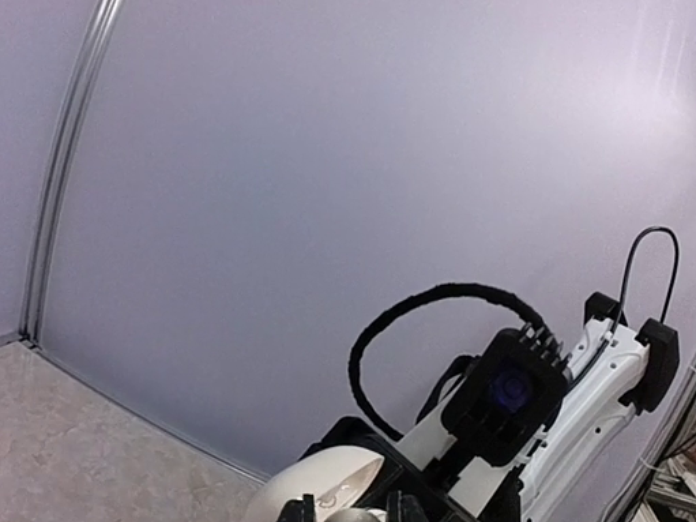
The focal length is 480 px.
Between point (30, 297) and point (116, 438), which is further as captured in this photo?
point (30, 297)

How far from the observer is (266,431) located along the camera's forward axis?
67.8 centimetres

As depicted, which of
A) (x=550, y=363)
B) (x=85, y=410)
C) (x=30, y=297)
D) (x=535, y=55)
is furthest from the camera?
(x=30, y=297)

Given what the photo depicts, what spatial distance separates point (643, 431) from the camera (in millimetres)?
580

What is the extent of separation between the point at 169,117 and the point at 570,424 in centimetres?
63.7

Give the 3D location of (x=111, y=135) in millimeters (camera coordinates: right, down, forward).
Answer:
(-369, -199, 675)

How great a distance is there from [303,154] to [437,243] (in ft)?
0.69

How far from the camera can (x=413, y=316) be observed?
617mm

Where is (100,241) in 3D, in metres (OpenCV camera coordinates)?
(-0.394, -0.033, 0.698)

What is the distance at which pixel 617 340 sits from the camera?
366mm

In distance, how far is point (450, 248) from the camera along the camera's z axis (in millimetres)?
604

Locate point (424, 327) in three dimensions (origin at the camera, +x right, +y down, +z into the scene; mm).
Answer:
(99, 86, 618)

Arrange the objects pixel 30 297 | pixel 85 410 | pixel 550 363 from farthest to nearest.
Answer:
pixel 30 297 → pixel 85 410 → pixel 550 363

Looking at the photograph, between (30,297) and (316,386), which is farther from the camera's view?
(30,297)

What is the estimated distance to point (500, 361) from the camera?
0.18 m

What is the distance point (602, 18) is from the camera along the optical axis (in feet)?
1.74

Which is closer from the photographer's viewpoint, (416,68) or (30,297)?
(416,68)

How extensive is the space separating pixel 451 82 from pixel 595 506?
2.133 feet

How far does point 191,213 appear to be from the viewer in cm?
66.2

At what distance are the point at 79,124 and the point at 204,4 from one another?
279 mm

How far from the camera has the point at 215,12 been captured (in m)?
0.62

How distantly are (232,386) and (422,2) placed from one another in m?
0.60

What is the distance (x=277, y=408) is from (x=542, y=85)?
1.884 feet
